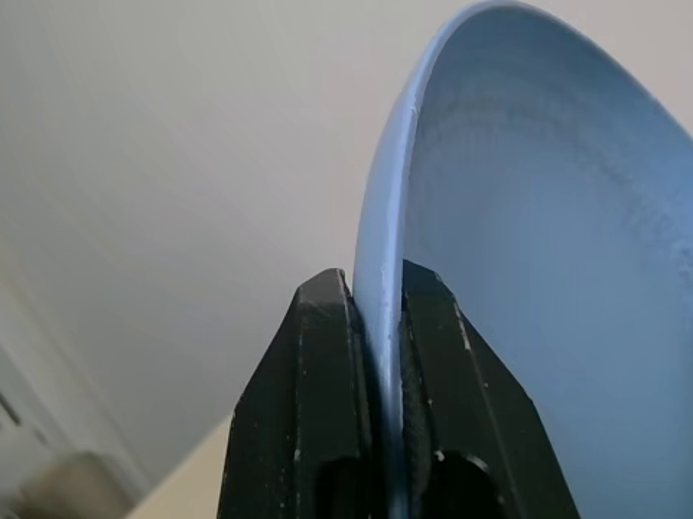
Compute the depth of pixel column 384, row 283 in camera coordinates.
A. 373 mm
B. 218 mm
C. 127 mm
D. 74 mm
D
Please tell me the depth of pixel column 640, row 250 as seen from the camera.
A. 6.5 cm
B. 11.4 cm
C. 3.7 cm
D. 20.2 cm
D
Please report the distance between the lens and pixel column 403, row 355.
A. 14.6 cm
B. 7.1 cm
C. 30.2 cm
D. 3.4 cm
B
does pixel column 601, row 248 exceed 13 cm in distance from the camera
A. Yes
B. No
A
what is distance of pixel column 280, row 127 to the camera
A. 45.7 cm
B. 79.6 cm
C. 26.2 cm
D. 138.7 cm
B
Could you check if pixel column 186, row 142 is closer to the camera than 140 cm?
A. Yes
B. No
A
